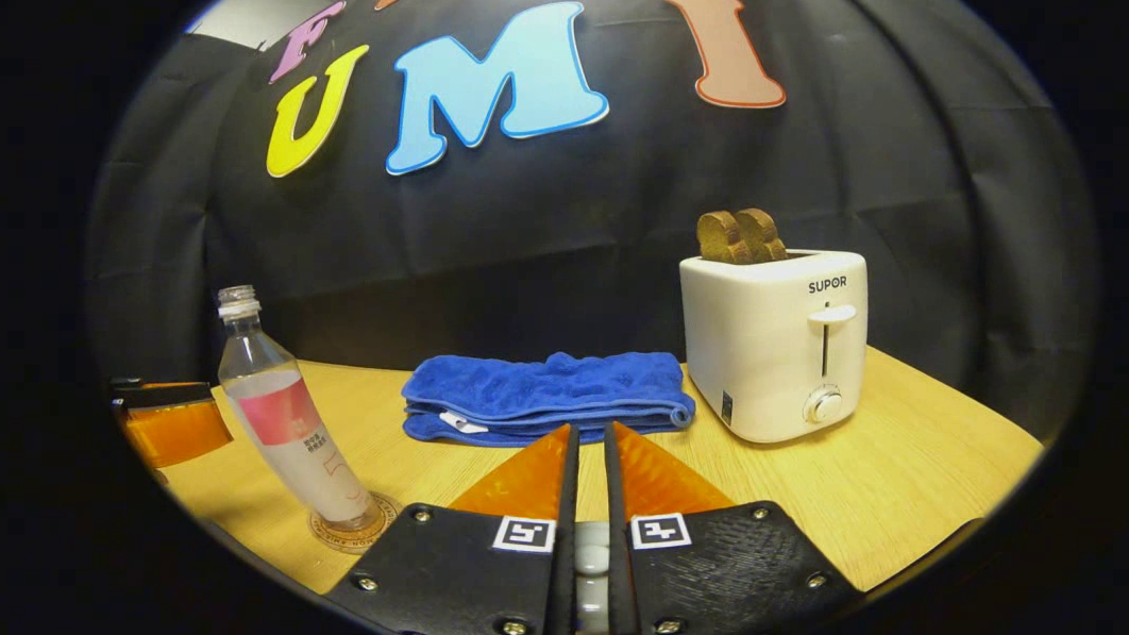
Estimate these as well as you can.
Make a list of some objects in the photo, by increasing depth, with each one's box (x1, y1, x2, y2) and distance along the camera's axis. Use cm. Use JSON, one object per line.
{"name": "white toaster", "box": [679, 250, 867, 442], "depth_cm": 20.2}
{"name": "toasted bread slice", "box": [736, 207, 788, 263], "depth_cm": 28.4}
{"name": "toasted bread slice", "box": [696, 211, 753, 265], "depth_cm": 29.8}
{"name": "blue towel", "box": [402, 352, 695, 447], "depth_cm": 30.9}
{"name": "blue letter M", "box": [386, 2, 608, 176], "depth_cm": 40.3}

